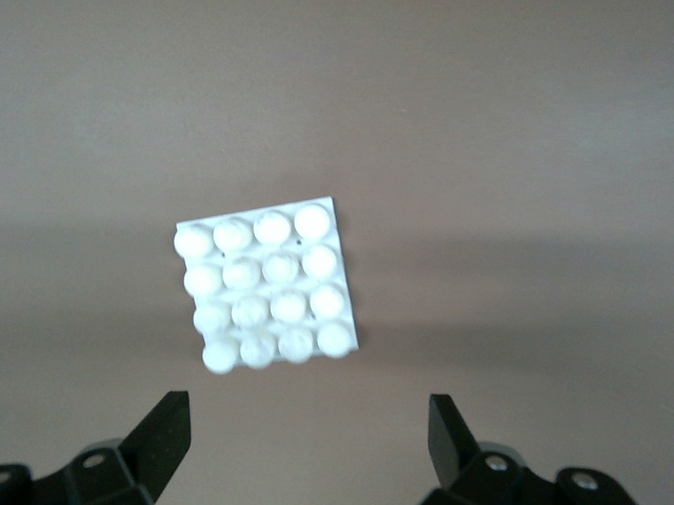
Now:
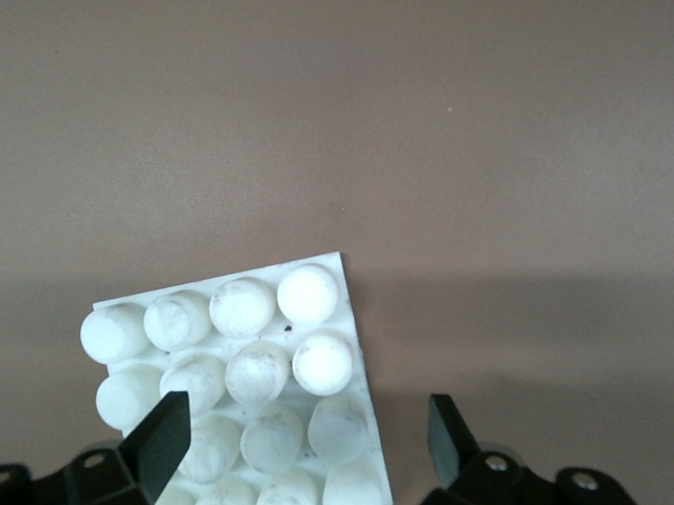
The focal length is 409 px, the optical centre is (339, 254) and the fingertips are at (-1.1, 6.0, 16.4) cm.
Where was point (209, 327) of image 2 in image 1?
[251, 240]
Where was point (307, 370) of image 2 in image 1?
[310, 264]
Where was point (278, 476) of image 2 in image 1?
[291, 325]
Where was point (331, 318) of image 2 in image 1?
[325, 236]
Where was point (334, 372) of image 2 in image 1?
[326, 266]
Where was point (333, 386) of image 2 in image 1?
[325, 274]
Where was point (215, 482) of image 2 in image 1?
[254, 329]
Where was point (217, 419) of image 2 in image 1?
[256, 295]
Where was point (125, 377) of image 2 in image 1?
[202, 267]
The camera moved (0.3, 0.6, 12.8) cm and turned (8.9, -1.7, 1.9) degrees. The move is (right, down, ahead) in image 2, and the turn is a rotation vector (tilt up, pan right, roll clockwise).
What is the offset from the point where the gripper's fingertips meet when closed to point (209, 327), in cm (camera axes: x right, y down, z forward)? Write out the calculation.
Match in image 1: (251, 240)
Lens distortion: small
Without the rotation = (251, 240) rotated by (-8.9, 1.7, -1.9) degrees = (264, 306)
Disparity in x = 264 - 209 = 55 px
Pixels from centre = 264 - 339 = -75 px
Depth = (focal length * move right - pixels from centre * move ahead) / disparity = (409 * 0.3 - (-75) * 12.8) / 55 = (122.7 - (-960)) / 55 = 1082.7 / 55 = 19.7 cm
Right of the camera = (x - centre x) * depth / focal length = (209 - 339) * 19.7 / 409 = -6.3 cm
Down from the camera = (y - centre y) * depth / focal length = (327 - 254) * 19.7 / 409 = 3.5 cm
From the fingertips = (right, down, depth) - fingertips = (-6.3, 3.5, 19.7) - (-1.1, 6.0, 16.4) = (-5.2, -2.5, 3.3) cm
Between the fingers? no
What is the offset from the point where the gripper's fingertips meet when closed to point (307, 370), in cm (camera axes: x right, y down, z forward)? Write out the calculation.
Match in image 1: (310, 264)
Lens distortion: small
Without the rotation = (310, 264) rotated by (-8.9, 1.7, -1.9) degrees = (323, 329)
Disparity in y = 329 - 370 = -41 px
Pixels from centre = 329 - 254 = 75 px
Depth = (focal length * move down - pixels from centre * move ahead) / disparity = (409 * 0.6 - 75 * 12.8) / (-41) = (245.4 - 960) / (-41) = -714.6 / (-41) = 17.4 cm
Right of the camera = (x - centre x) * depth / focal length = (307 - 339) * 17.4 / 409 = -1.4 cm
Down from the camera = (y - centre y) * depth / focal length = (370 - 254) * 17.4 / 409 = 4.9 cm
From the fingertips = (right, down, depth) - fingertips = (-1.4, 4.9, 17.4) - (-1.1, 6.0, 16.4) = (-0.3, -1.1, 1.0) cm
Between the fingers? maybe
